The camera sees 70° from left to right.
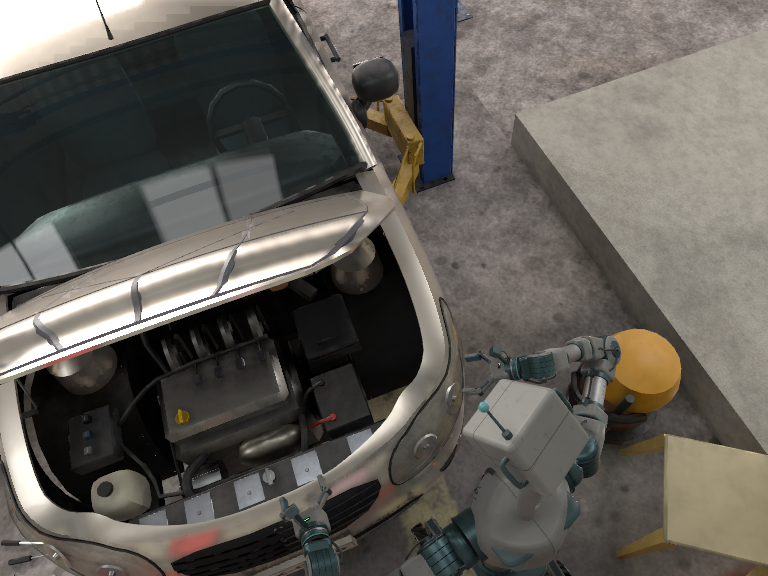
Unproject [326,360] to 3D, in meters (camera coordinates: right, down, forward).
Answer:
(-0.215, 0.271, 2.064)

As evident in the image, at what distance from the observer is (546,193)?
10.962 ft

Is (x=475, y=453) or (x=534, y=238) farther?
(x=534, y=238)

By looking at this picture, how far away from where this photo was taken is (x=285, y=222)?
152.9 centimetres

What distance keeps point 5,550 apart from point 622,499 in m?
2.838

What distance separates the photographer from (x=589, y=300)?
296.0 cm

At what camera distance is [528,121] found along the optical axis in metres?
3.323

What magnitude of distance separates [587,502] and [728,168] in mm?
1964

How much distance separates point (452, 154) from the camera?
3.324 m

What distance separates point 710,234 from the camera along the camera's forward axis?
2812mm

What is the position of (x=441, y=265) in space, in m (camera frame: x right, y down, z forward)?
(0.329, -0.129, 3.153)

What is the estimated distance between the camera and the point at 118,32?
2004mm

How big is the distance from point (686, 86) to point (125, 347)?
342.9 cm

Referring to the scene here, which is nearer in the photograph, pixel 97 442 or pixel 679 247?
pixel 97 442

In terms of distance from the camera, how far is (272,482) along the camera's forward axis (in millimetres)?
1815

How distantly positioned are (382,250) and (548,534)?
1356mm

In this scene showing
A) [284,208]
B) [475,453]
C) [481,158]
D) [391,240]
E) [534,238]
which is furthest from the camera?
[481,158]

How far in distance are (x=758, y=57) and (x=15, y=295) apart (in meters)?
4.210

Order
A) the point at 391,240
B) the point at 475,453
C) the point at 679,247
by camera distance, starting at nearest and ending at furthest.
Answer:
the point at 391,240
the point at 475,453
the point at 679,247

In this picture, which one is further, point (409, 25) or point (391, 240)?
point (409, 25)

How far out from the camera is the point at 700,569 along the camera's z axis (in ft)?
7.509

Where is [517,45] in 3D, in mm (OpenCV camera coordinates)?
(985, -1788, 4066)

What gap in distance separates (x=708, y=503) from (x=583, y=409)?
91.0 centimetres
